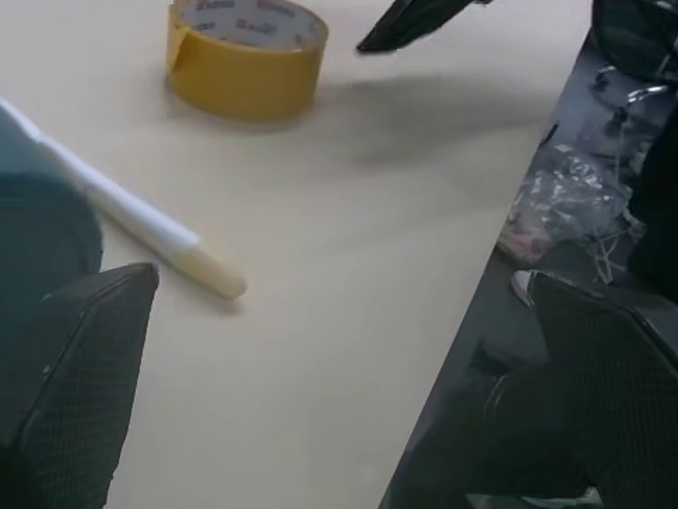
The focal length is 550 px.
- So is the point at (x=421, y=348) further from the camera than 0.4 m, would you say?
- no
- Is the point at (x=392, y=203) or is the point at (x=264, y=315) the farther one from the camera?
- It's the point at (x=392, y=203).
- How far is the point at (x=443, y=192) from where the picture was taken, in m?
- I'd estimate 0.260 m.
- Say the depth of the point at (x=137, y=217). (Unit: m)
- Roughly 0.195 m from the viewpoint.
- Range to the point at (x=397, y=260), in m?
- Around 0.219 m.
